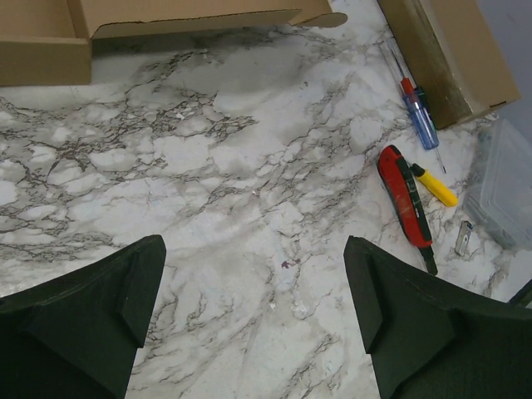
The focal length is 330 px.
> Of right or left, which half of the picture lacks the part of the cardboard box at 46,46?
right
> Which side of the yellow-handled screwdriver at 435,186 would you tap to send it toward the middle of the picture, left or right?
right
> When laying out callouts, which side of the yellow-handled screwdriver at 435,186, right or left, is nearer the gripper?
left
